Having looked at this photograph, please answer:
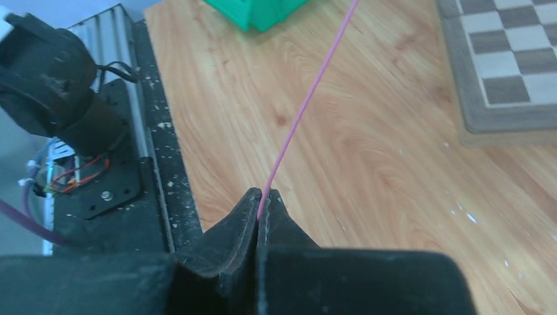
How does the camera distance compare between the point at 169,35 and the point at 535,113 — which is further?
the point at 169,35

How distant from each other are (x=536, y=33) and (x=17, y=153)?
60.3cm

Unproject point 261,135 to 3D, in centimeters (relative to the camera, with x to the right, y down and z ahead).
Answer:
(-1.9, -2.4, 35.5)

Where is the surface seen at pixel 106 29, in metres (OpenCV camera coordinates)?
(-0.285, -0.213, 0.541)

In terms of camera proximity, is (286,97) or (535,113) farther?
(286,97)

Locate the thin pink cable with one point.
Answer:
[309,98]

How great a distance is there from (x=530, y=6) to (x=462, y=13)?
0.195 ft

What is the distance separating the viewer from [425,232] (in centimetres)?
26.5

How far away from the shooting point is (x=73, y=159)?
15.59 inches

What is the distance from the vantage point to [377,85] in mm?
352

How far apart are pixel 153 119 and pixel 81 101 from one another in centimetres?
11.3

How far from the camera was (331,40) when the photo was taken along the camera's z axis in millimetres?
404

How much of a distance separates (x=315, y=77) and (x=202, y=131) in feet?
0.47

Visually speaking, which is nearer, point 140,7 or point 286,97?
point 286,97

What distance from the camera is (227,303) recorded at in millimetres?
55

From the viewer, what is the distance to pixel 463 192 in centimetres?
27.5

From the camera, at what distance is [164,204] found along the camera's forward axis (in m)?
0.35

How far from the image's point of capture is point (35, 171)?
0.40 meters
